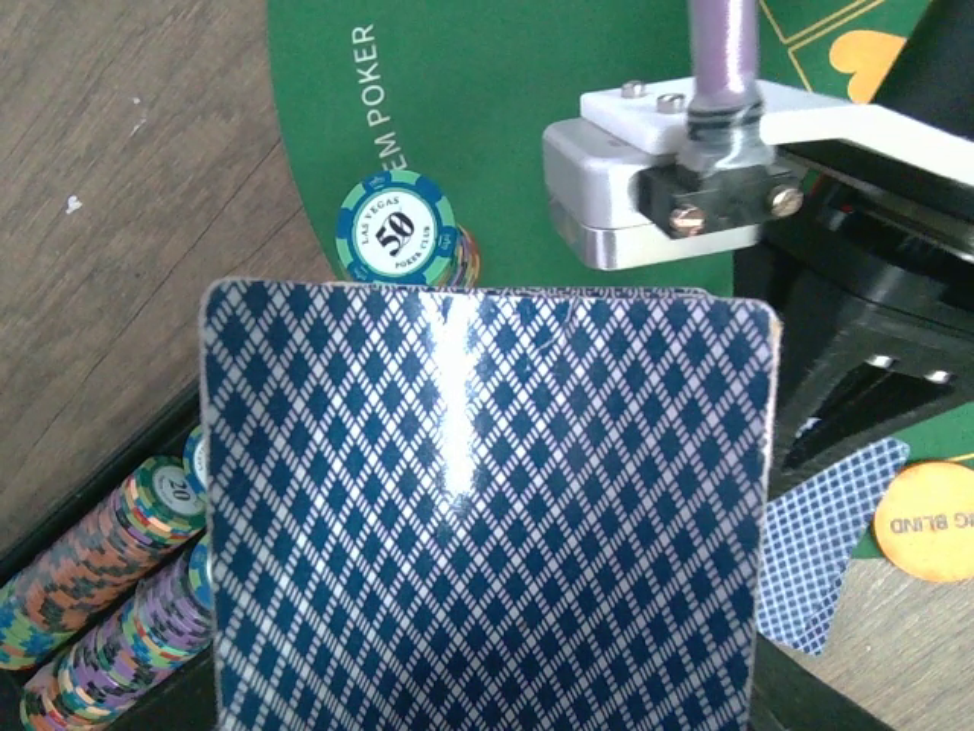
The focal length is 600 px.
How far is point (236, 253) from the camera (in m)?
0.292
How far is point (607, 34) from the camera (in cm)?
25.6
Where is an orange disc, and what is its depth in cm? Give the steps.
Pixel: (924, 517)
Endpoints: (923, 463), (923, 577)
Span in pixels = 577 − 463 = 114 px
Physical span ≈ 4.6 cm
Depth = focal length × physical span / span in pixels = 600 × 4.6 / 114 = 24.2 cm
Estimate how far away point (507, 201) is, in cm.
26.6
